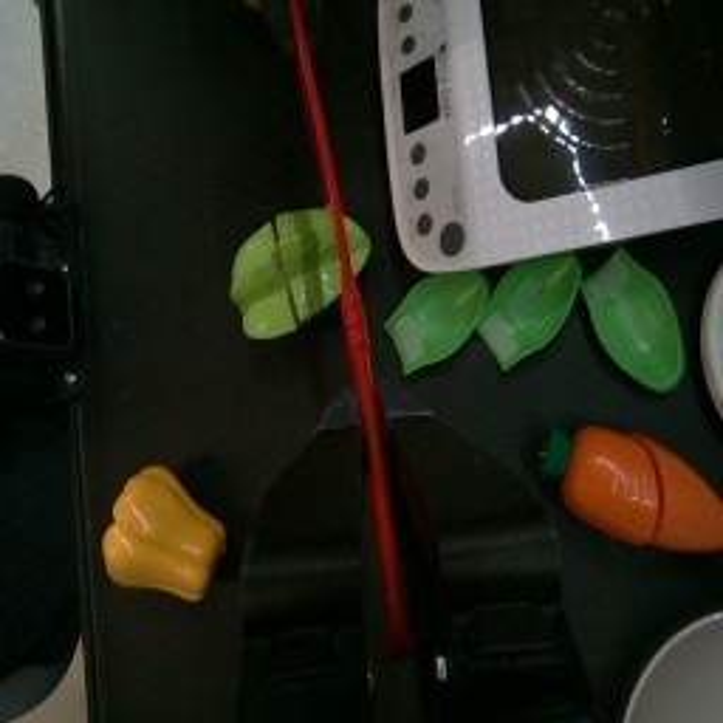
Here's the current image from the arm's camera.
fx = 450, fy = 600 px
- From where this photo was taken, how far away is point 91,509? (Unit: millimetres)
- Point 91,509 sits about 282 mm away.
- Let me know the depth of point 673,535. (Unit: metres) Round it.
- Looks like 0.19 m.
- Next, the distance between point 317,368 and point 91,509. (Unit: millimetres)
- 164 mm
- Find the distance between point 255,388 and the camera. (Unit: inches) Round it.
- About 10 in from the camera.
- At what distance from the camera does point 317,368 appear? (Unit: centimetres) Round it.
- Around 26 cm.
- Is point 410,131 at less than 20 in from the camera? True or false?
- True.
